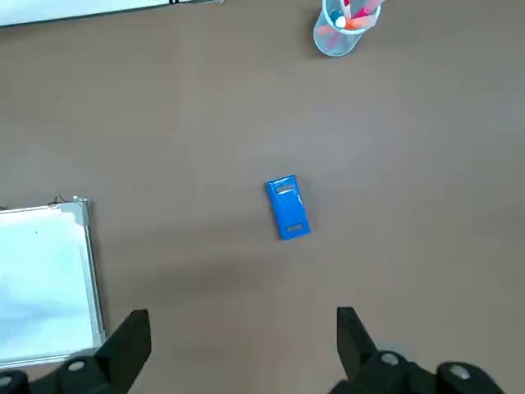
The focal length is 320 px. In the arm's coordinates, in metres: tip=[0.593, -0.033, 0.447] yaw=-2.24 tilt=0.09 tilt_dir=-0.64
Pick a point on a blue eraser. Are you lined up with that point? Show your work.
Blue eraser: at (285, 197)
Where the gripper would land: (260, 220)
Error right in the image: about 0.044 m
Error up in the image: about 0.043 m
Image right, in the arm's axes = (cos(yaw), sin(yaw)) = (cos(-2.24), sin(-2.24)) = (-0.620, -0.784)
Image up, in the arm's axes = (-sin(yaw), cos(yaw)) = (0.784, -0.620)
Move = error right * image right + error up * image up = 0.044 * (-0.620, -0.784) + 0.043 * (0.784, -0.620) = (0.006, -0.061) m
Goal = tip + move = (0.593, -0.033) + (0.006, -0.061) = (0.599, -0.094) m
Distance to move = sqrt(0.006^2 + (-0.061)^2) = 0.061 m
Lined up (within 0.02 m)? 0.061 >= 0.02, so no
